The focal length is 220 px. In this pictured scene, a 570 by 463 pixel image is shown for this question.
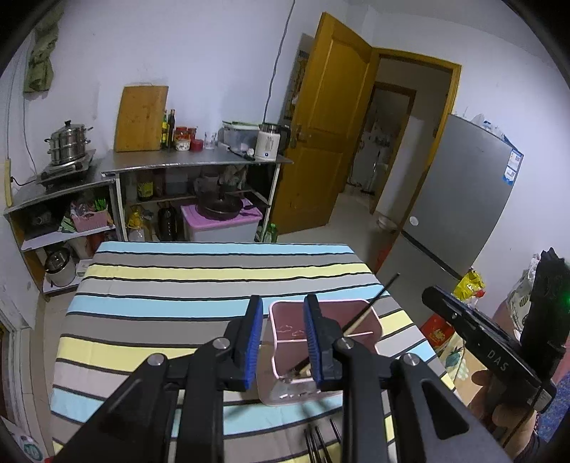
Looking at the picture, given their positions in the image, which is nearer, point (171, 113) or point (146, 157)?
point (146, 157)

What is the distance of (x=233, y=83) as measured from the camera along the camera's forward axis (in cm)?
122.9

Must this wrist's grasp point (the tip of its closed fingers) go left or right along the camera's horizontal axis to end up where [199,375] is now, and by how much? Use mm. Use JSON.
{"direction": "left", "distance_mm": 27}

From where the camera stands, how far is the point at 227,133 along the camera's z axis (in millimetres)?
1368

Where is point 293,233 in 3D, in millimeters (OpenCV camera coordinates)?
(106, -105, 2054)

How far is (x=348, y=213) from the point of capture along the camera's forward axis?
9.208 ft

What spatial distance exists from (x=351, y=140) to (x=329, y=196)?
60.2cm

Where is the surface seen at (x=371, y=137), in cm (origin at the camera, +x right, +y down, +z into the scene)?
(159.2, -190.0, 332.8)

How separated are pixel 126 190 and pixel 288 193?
1199 mm

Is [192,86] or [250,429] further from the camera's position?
[192,86]

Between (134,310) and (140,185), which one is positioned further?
(140,185)

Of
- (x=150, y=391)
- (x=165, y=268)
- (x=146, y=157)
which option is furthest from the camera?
(x=146, y=157)

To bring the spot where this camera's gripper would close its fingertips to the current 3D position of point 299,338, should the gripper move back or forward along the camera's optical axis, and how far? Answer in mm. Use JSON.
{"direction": "forward", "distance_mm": 163}

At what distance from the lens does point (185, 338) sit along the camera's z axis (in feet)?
1.02

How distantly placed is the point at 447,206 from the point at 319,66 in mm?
1239

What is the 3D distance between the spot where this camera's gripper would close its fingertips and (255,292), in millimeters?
317

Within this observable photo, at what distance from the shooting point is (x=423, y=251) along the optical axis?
1.06 meters

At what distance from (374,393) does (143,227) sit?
1.55 meters

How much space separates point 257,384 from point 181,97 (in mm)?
1562

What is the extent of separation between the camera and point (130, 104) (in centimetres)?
88.9

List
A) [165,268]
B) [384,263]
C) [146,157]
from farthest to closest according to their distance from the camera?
1. [384,263]
2. [146,157]
3. [165,268]

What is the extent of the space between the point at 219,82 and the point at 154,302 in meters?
1.49

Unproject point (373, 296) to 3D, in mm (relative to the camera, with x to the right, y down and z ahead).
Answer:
(225, 128, 497)

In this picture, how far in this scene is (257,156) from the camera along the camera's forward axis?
4.238 ft

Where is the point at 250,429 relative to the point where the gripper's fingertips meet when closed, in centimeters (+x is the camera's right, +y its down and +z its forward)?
(-4.3, 21.9, 8.8)

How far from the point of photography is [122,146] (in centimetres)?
99.6

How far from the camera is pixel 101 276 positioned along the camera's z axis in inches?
13.69
